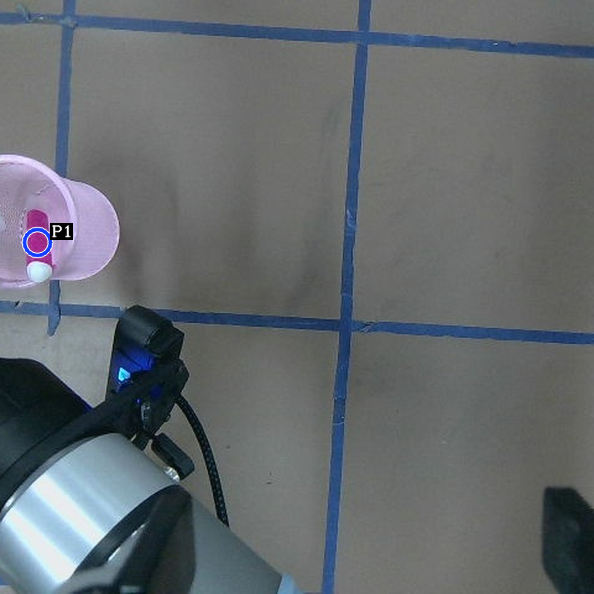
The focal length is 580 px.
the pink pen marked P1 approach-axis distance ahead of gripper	0.245 metres.
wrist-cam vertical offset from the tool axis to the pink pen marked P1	Up by 0.069 metres.
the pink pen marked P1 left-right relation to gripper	Left.
